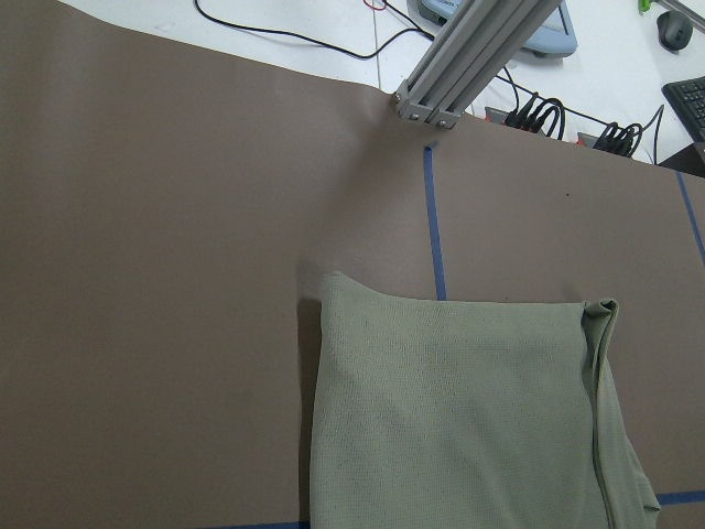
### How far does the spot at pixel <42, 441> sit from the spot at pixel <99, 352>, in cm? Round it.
Best guess: 6 centimeters.

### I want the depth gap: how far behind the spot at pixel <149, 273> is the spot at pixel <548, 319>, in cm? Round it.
Roughly 13 centimeters farther from the camera.

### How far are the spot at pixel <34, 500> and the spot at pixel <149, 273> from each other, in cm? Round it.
Somewhere around 16 centimeters.

